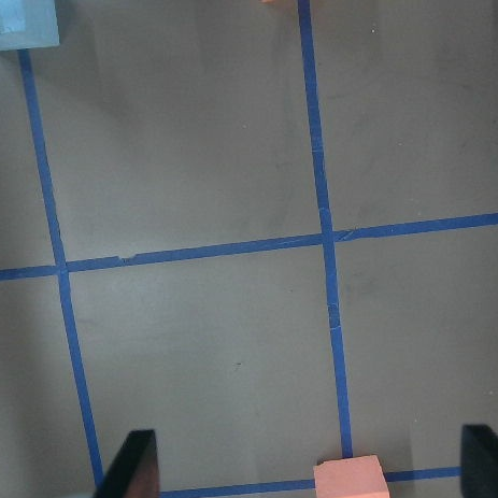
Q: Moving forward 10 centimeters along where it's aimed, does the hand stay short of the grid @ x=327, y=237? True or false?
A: true
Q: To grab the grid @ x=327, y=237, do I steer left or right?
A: Pretty sure it's right.
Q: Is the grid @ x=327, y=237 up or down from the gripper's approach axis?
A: Go up.
